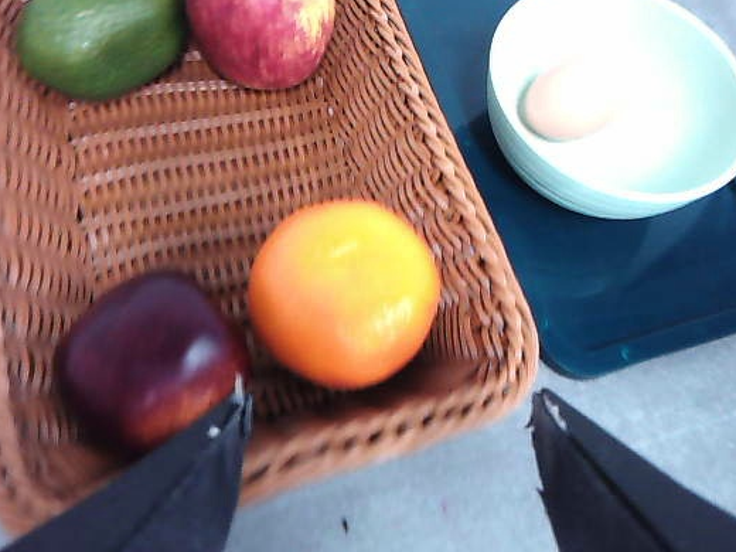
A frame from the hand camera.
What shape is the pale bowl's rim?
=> Round
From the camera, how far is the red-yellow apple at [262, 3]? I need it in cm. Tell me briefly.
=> About 28.5 centimetres.
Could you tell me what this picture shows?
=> A robot's gripper hovers near a brown woven basket of fruit, beside a pale bowl with an egg-like object in it on a dark blue tray.
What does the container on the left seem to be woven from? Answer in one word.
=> Wicker
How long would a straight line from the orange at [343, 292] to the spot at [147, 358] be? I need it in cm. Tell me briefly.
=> Around 7.0 centimetres.
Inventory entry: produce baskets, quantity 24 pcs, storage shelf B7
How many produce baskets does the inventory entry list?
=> The entry lists 24 pcs of produce baskets.
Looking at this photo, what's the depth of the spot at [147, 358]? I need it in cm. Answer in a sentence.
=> It's 22.2 centimetres away.
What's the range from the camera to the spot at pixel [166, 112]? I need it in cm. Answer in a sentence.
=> I'd say 33.1 centimetres.
